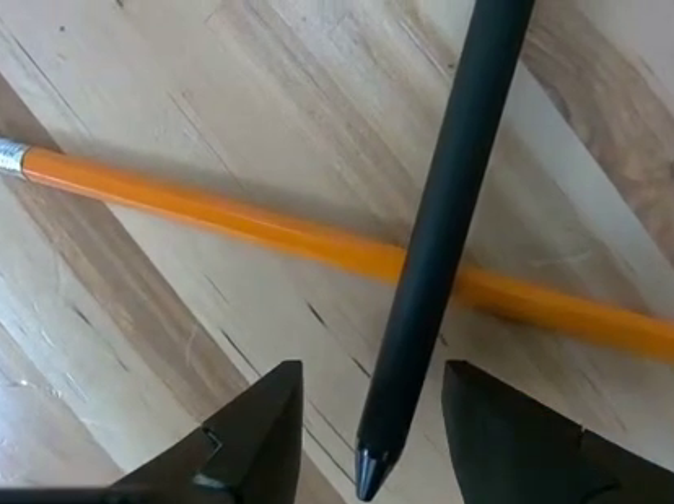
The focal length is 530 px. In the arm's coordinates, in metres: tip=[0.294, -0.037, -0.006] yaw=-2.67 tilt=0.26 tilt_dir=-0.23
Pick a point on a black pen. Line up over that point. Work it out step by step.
Black pen: pixel (482, 91)
Spot straight below the gripper: (384, 389)
Offset right in the image ≈ 0.017 m
Offset up in the image ≈ 0.057 m
Image right, in the arm's axes = (cos(yaw), sin(yaw)) = (cos(-2.67), sin(-2.67)) = (-0.891, -0.454)
Image up, in the arm's axes = (-sin(yaw), cos(yaw)) = (0.454, -0.891)
Move = offset right × image right + offset up × image up = 0.017 × (-0.891, -0.454) + 0.057 × (0.454, -0.891) = (0.011, -0.059) m
Goal = tip + move = (0.294, -0.037) + (0.011, -0.059) = (0.305, -0.096) m
Distance to move = √(0.011² + (-0.059)²) = 0.060 m
Lined up already (within 0.02 m)? 0.060 ≥ 0.02, so no
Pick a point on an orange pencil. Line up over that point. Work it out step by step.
Orange pencil: pixel (669, 342)
Spot straight below the gripper: (384, 389)
Offset right in the image ≈ 0.054 m
Offset up in the image ≈ 0.012 m
Image right, in the arm's axes = (cos(yaw), sin(yaw)) = (cos(-2.67), sin(-2.67)) = (-0.891, -0.454)
Image up, in the arm's axes = (-sin(yaw), cos(yaw)) = (0.454, -0.891)
Move = offset right × image right + offset up × image up = 0.054 × (-0.891, -0.454) + 0.012 × (0.454, -0.891) = (-0.043, -0.035) m
Goal = tip + move = (0.294, -0.037) + (-0.043, -0.035) = (0.251, -0.072) m
Distance to move = √((-0.043)² + (-0.035)²) = 0.055 m
Lined up already (within 0.02 m)? 0.055 ≥ 0.02, so no
